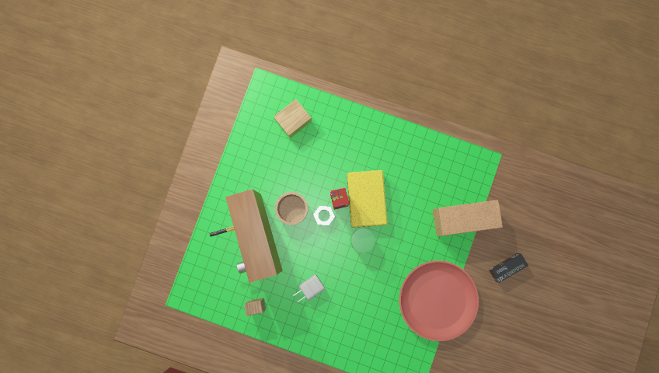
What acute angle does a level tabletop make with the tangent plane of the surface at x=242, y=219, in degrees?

0

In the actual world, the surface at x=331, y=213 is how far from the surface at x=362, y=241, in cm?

7.4

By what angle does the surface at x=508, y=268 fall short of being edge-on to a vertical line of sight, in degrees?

90

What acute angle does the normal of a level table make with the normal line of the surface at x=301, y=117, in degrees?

1

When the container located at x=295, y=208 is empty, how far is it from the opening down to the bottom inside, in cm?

2.8

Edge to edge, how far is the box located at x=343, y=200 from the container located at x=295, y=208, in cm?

4.2

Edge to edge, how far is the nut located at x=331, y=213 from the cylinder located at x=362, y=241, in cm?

4.2

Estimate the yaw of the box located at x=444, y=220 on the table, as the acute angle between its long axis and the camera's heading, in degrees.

83

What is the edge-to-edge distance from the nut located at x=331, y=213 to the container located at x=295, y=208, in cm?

1.0

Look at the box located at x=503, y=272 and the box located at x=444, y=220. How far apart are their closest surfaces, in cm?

5.8

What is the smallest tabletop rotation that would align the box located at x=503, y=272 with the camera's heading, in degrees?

61

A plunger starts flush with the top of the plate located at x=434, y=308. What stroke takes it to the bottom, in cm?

1.5

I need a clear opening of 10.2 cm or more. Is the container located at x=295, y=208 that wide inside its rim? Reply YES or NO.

NO

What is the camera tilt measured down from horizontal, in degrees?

85

